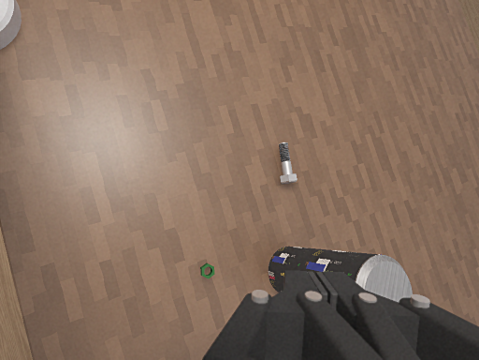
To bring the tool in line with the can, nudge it right.
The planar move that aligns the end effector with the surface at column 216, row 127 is 50 mm to the left and 82 mm up.
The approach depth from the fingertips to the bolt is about 219 mm.
